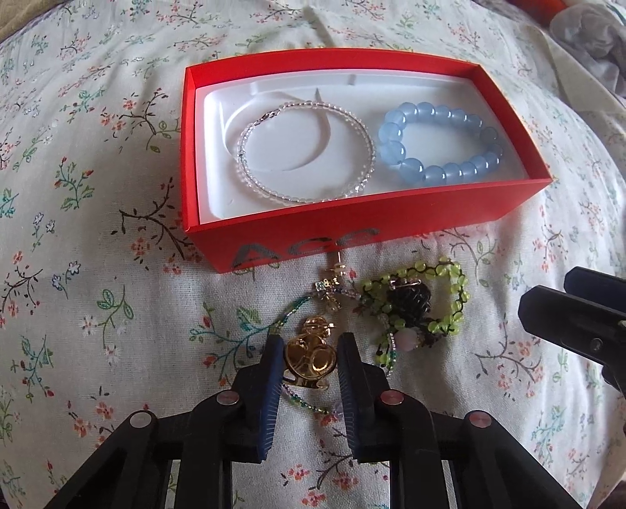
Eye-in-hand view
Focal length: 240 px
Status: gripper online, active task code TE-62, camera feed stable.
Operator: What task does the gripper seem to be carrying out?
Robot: It seems to be picking up or handling a piece of jewelry, perhaps to sort it into the box.
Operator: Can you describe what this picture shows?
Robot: A black gripper reaches toward gold and beaded jewelry on a floral cloth, beside an open red box with a white interior holding two bracelets.
Operator: Distance between the spot at [336, 274] and the spot at [381, 313] please
Measure in millimetres. Just the number.
Robot: 30
Operator: Of the gold brooch at [310, 361] and the spot at [336, 274], which sits deeper in the scene?
Robot: spot at [336, 274]
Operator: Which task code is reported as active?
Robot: TE-62
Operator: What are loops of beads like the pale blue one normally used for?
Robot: Wearing on the wrist as jewelry
